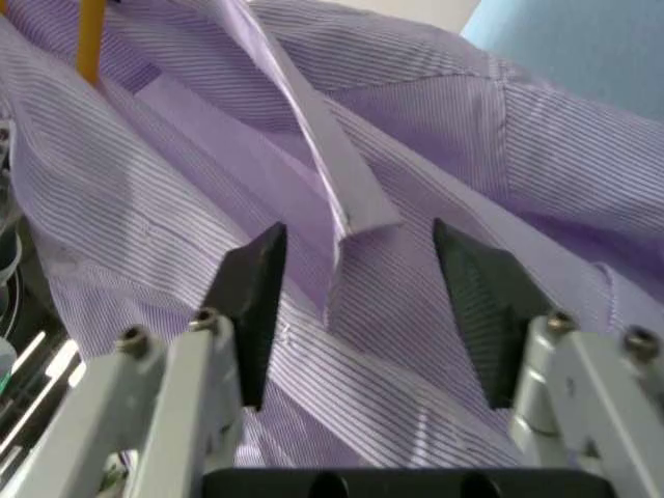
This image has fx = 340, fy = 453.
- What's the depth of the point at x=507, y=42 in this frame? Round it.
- 47cm
